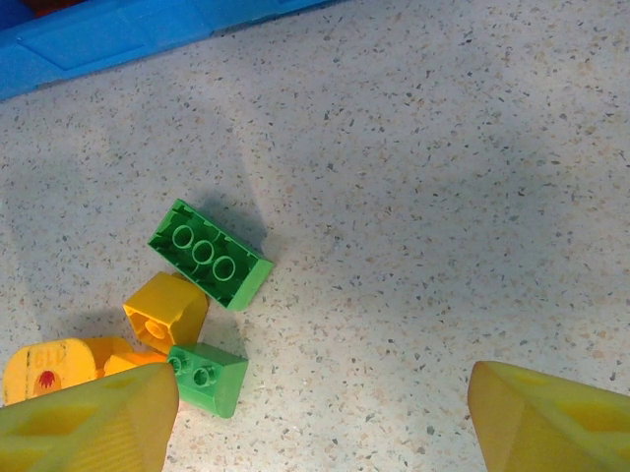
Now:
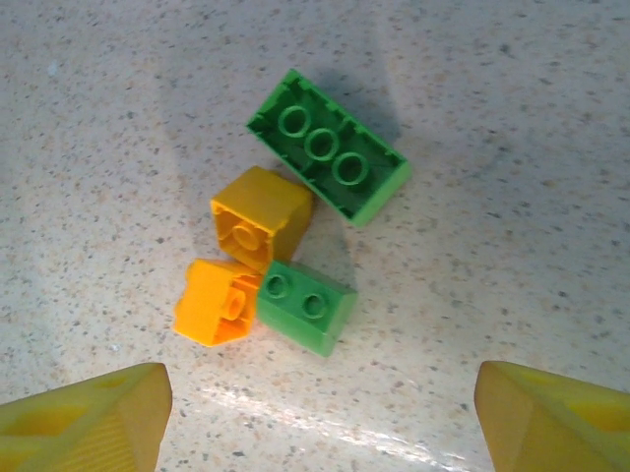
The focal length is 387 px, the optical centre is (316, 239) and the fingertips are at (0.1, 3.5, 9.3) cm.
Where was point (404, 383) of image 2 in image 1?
[289, 430]
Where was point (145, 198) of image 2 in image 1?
[79, 305]
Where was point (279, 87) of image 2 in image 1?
[170, 212]
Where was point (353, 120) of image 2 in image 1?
[223, 232]
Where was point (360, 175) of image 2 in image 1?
[232, 272]
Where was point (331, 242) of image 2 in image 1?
[225, 323]
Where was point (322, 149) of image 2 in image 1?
[205, 255]
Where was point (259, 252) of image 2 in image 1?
[166, 339]
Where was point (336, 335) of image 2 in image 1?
[235, 398]
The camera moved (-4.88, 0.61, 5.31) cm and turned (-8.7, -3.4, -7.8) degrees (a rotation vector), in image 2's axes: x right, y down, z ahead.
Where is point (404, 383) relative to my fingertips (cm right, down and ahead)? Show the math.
In image 1: (289, 430)
Lens distortion: small
Corrected for the turn = (289, 430) rotated by (8.7, 3.4, 7.8) degrees = (293, 358)
Disparity in x = 293 - 404 = -111 px
Pixels from centre = 293 - 316 = -23 px
Depth = (focal length * move right - pixels from centre * move ahead) / disparity = (387 * (-4.88) - (-23) * 5.31) / (-111) = (-1888.56 - (-122.13)) / (-111) = -1766.43 / (-111) = 15.9 cm
Right of the camera = (x - centre x) * depth / focal length = (404 - 316) * 15.9 / 387 = 3.6 cm
Down from the camera = (y - centre y) * depth / focal length = (383 - 239) * 15.9 / 387 = 5.9 cm
Offset = (right, down, depth) - fingertips = (3.6, 5.9, 15.9) - (0.1, 3.5, 9.3) = (3.5, 2.4, 6.6) cm
Between the fingers? no
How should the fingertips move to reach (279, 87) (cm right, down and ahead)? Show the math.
In image 1: (170, 212)
Lens distortion: small
Corrected for the turn = (170, 212) rotated by (8.7, 3.4, 7.8) degrees = (201, 135)
Disparity in x = 201 - 279 = -78 px
Pixels from centre = 201 - 316 = -115 px
Depth = (focal length * move right - pixels from centre * move ahead) / disparity = (387 * (-4.88) - (-115) * 5.31) / (-78) = (-1888.56 - (-610.65)) / (-78) = -1277.91 / (-78) = 16.4 cm
Right of the camera = (x - centre x) * depth / focal length = (279 - 316) * 16.4 / 387 = -1.6 cm
Down from the camera = (y - centre y) * depth / focal length = (87 - 239) * 16.4 / 387 = -6.4 cm
Offset = (right, down, depth) - fingertips = (-1.6, -6.4, 16.4) - (0.1, 3.5, 9.3) = (-1.7, -9.9, 7.1) cm
Between the fingers? no
